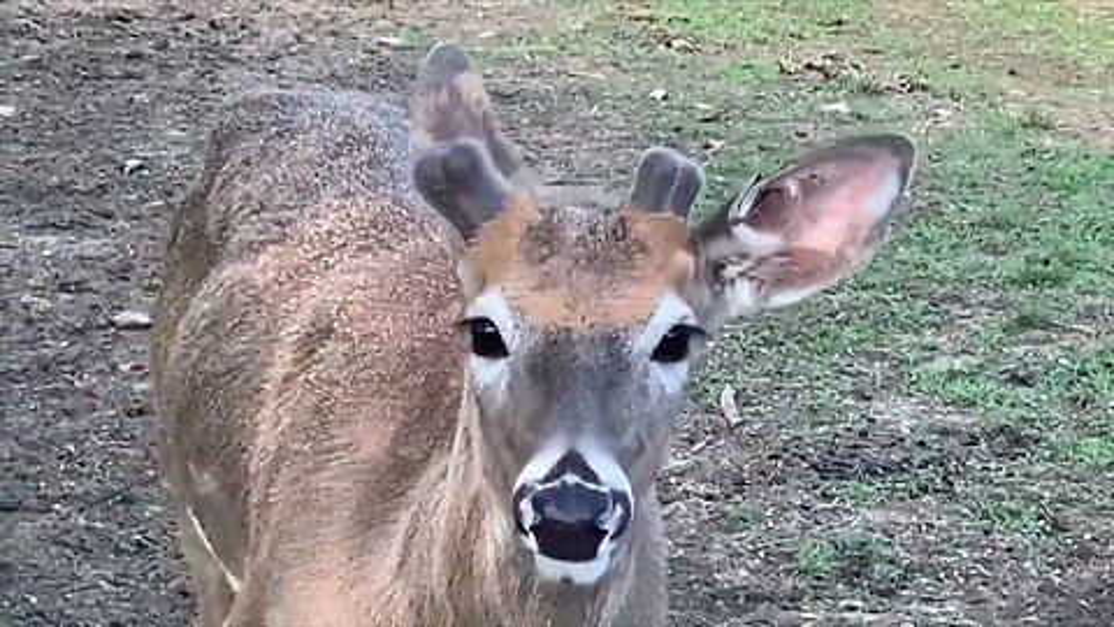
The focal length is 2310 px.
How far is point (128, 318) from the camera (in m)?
7.195
